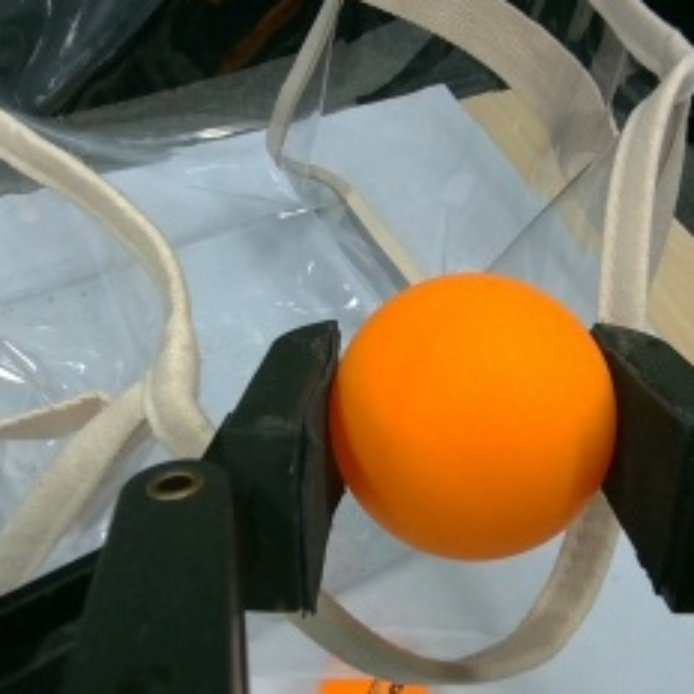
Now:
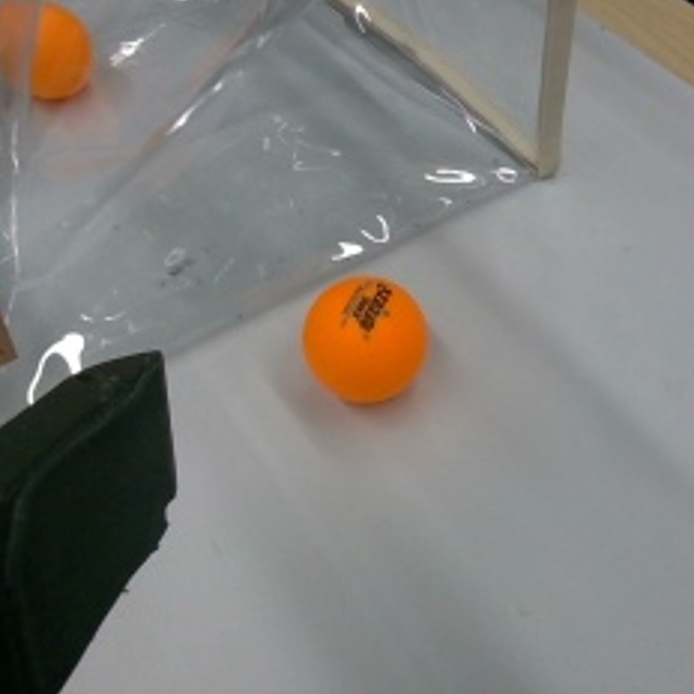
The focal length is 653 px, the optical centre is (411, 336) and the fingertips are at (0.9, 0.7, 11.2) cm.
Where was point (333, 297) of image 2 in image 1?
[349, 686]
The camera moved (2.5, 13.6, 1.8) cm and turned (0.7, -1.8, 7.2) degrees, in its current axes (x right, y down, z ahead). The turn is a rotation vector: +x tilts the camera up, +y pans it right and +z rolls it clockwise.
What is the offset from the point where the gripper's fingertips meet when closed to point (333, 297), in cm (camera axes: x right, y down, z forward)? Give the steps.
Match in image 1: (349, 686)
Lens distortion: small
With the camera's turn undone = (349, 686) rotated by (-0.7, 1.8, -7.2) degrees = (414, 700)
Parallax in y = 700 - 297 = 403 px
Pixels from centre = 700 - 336 = 364 px
Depth = (focal length · move down - pixels from centre · move ahead) / parallax = (653 · 13.6 - 364 · 1.8) / 403 = (8880.8 - 655.2) / 403 = 8225.6 / 403 = 20.4 cm
Right of the camera = (x - centre x) · depth / focal length = (333 - 411) · 20.4 / 653 = -2.4 cm
Down from the camera = (y - centre y) · depth / focal length = (297 - 336) · 20.4 / 653 = -1.2 cm
From the fingertips = (right, down, depth) - fingertips = (-2.4, -1.2, 20.4) - (0.9, 0.7, 11.2) = (-3.3, -1.9, 9.2) cm
Would the fingertips close on that exact spot? no
